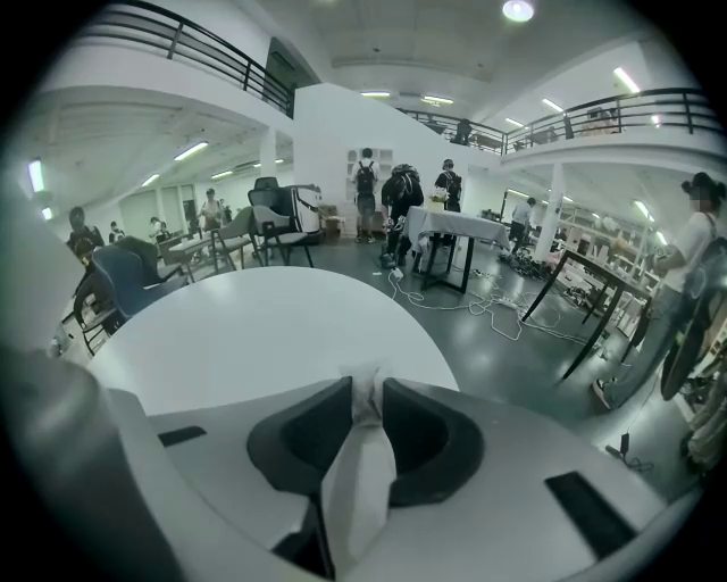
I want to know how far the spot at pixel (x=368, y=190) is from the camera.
2.79 m from the camera.
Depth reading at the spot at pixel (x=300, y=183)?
The spot at pixel (x=300, y=183) sits about 3.62 m away.
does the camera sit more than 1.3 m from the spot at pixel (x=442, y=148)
Yes.
